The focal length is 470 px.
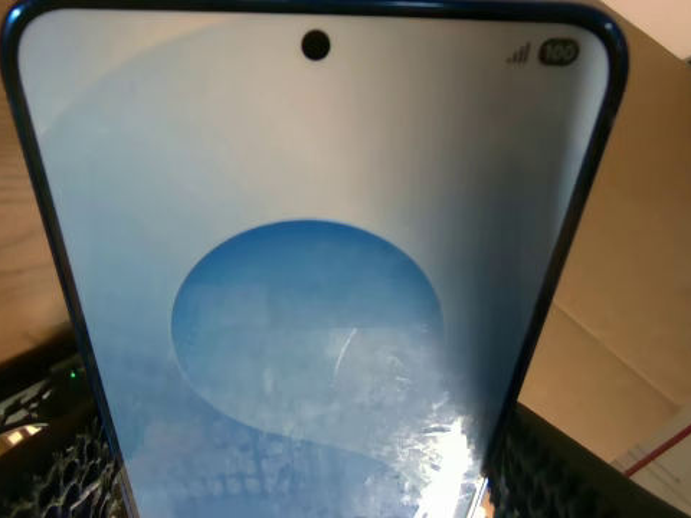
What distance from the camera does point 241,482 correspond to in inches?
3.50

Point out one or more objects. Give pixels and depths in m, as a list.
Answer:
- phone (305, 288): 0.073 m

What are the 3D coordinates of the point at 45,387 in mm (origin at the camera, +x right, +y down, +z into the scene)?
(-295, 127, 434)

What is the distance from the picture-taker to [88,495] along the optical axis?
0.079m

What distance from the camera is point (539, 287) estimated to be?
0.074m

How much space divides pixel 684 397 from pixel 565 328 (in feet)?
0.733

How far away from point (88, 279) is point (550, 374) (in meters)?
0.952

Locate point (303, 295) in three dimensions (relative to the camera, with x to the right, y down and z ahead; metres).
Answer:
(-0.007, 0.006, 0.074)

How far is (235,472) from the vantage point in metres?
0.088

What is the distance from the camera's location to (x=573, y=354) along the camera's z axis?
2.890ft

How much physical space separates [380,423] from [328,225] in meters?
0.039

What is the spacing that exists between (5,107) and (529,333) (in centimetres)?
25.7

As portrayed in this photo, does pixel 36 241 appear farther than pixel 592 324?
No

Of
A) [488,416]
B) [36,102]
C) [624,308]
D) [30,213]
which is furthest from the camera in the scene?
[624,308]

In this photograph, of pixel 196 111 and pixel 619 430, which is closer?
pixel 196 111

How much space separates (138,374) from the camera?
0.254 ft

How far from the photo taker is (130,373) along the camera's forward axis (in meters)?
0.077

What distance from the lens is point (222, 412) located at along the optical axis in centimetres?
8.2
